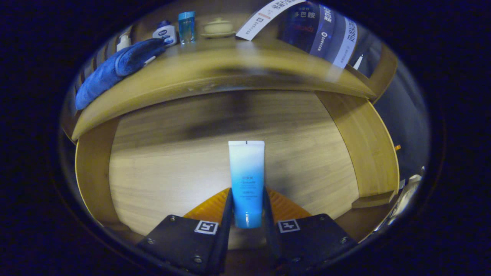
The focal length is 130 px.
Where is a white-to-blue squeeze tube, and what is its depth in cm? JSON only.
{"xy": [246, 180], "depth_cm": 12.9}
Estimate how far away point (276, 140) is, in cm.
19.5
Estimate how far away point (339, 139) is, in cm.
20.8
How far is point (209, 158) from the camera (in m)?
0.174
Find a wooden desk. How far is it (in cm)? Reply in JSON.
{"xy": [215, 72], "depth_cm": 8.3}
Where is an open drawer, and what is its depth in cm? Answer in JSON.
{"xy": [172, 169], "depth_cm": 16.0}
